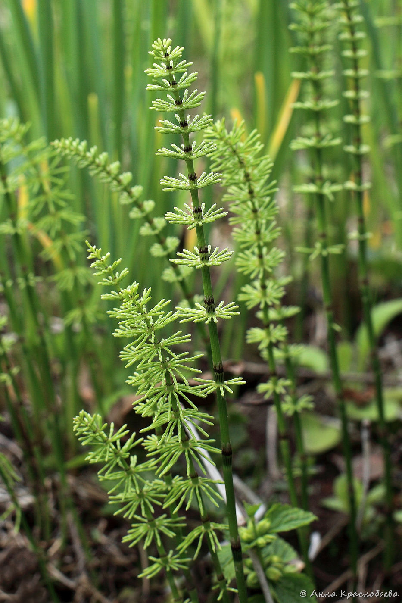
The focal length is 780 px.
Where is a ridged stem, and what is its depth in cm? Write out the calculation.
Pixel: (331, 338)
Edge pixels: (316, 81), (356, 573)
Span in pixels = sqrt((356 - 316)^2 + (573 - 81)^2) = 494 px
Real span ≈ 29.4 cm
Depth = focal length * real span / span in pixels = 780 * 29.4 / 494 = 46.4 cm
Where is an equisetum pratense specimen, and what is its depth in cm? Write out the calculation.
Pixel: (264, 279)
Edge pixels: (234, 125), (306, 562)
Span in pixels = sqrt((306 - 234)^2 + (562 - 125)^2) = 443 px
Real span ≈ 22.2 cm
Depth = focal length * real span / span in pixels = 780 * 22.2 / 443 = 39.1 cm
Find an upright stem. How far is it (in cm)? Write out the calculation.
Pixel: (216, 360)
Edge pixels: (170, 73), (246, 601)
Span in pixels = sqrt((246 - 170)^2 + (601 - 73)^2) = 533 px
Real span ≈ 22.6 cm
Depth = focal length * real span / span in pixels = 780 * 22.6 / 533 = 33.1 cm
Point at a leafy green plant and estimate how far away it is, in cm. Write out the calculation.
Pixel: (201, 258)
Edge pixels: (167, 43), (243, 600)
Span in pixels = sqrt((243 - 167)^2 + (600 - 43)^2) = 562 px
Real span ≈ 22.8 cm
Depth = focal length * real span / span in pixels = 780 * 22.8 / 562 = 31.6 cm
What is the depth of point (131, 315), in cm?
31.5
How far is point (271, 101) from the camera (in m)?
0.576
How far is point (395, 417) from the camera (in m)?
0.624
